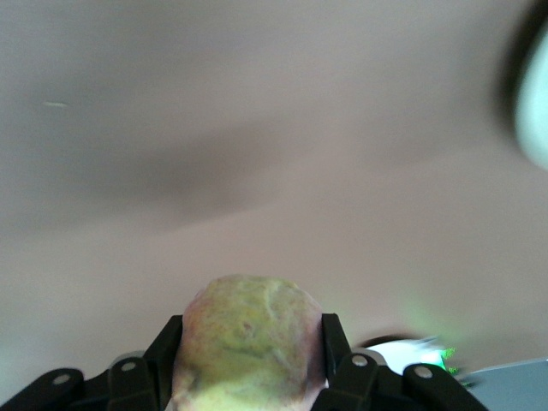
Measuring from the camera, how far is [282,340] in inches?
5.25

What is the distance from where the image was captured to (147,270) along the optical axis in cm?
39.6

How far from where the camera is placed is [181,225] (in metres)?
0.353

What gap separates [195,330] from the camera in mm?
134

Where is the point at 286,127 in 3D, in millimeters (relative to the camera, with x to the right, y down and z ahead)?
(9, -69, 287)

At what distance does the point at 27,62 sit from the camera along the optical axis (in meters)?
0.240

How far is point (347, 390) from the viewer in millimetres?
93

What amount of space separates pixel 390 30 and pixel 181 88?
0.538 feet

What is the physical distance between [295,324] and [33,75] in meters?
0.264

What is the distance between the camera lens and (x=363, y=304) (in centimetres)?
47.2

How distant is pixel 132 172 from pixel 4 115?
10.4 centimetres

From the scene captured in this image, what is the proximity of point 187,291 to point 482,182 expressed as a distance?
1.197 feet

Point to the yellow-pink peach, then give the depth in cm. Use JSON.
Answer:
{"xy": [249, 342], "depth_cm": 12.9}

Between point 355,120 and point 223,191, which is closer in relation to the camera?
point 355,120

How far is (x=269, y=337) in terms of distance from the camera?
132 millimetres

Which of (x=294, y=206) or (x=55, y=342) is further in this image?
(x=55, y=342)

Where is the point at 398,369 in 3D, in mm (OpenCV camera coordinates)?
(204, 272, 549)

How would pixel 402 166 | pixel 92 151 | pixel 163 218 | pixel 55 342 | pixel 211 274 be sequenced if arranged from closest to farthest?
1. pixel 92 151
2. pixel 402 166
3. pixel 163 218
4. pixel 211 274
5. pixel 55 342
